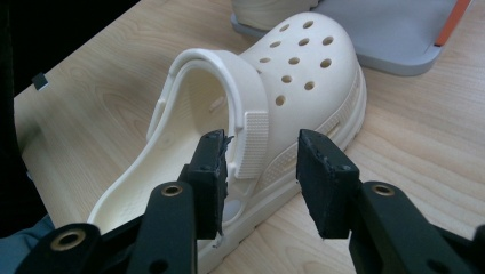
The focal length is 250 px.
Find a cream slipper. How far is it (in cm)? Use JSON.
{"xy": [275, 90], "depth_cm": 15.8}
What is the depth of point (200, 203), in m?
0.08
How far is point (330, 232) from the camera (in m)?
0.08
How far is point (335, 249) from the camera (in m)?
0.16
